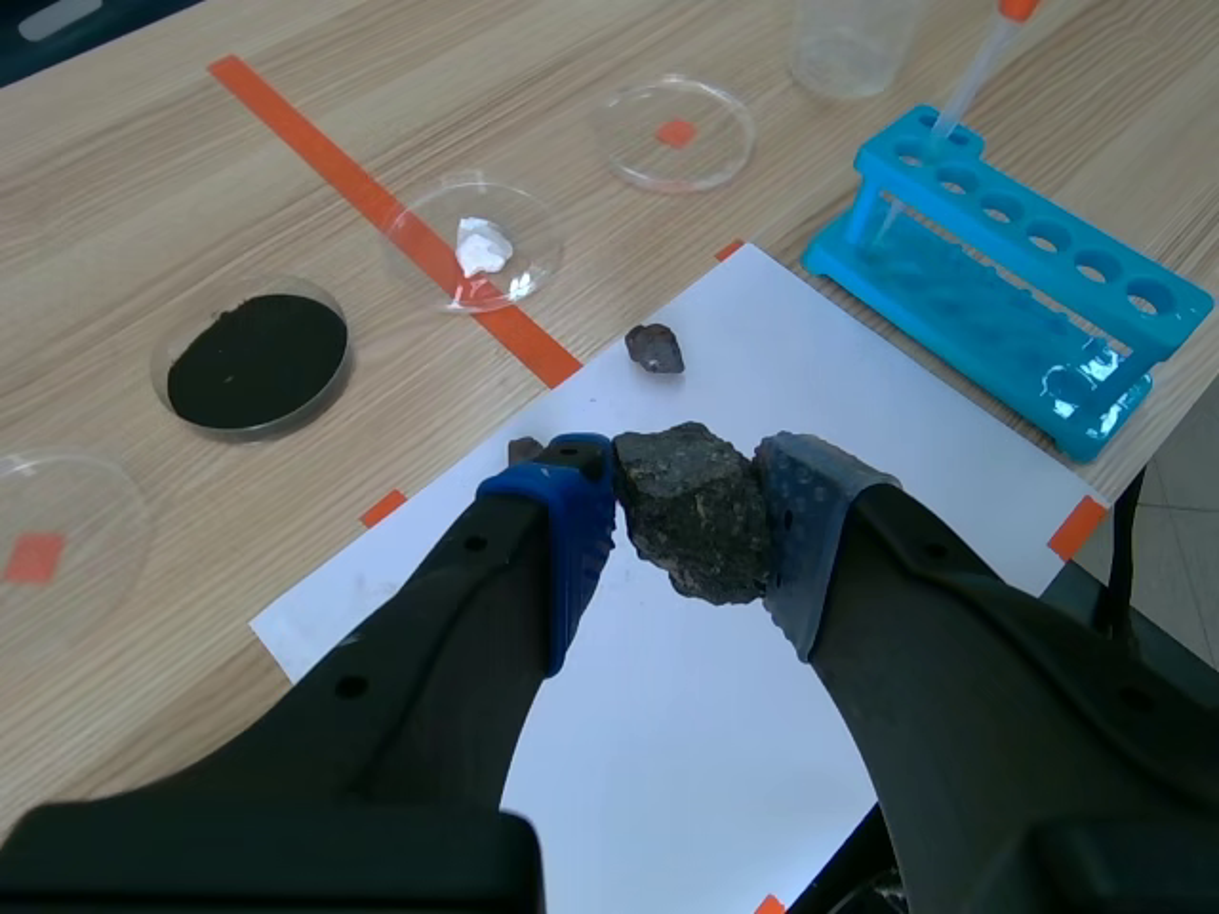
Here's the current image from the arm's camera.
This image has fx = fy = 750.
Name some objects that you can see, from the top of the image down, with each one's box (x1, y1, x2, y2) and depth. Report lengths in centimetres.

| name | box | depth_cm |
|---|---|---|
| clear plastic cup | [790, 0, 926, 99] | 42.8 |
| orange tape strip | [208, 55, 581, 388] | 36.2 |
| clear petri dish | [592, 74, 756, 194] | 43.2 |
| blue test tube rack | [802, 107, 1213, 461] | 35.7 |
| clear petri dish | [385, 173, 564, 314] | 39.3 |
| white powder | [455, 217, 514, 278] | 36.8 |
| white paper sheet | [251, 246, 1095, 914] | 27.1 |
| clear petri dish | [150, 276, 354, 442] | 34.6 |
| black powder | [168, 295, 349, 430] | 34.6 |
| clear petri dish | [0, 449, 150, 661] | 30.7 |
| orange tape strip | [360, 489, 408, 527] | 31.7 |
| orange tape strip | [1049, 497, 1107, 562] | 32.1 |

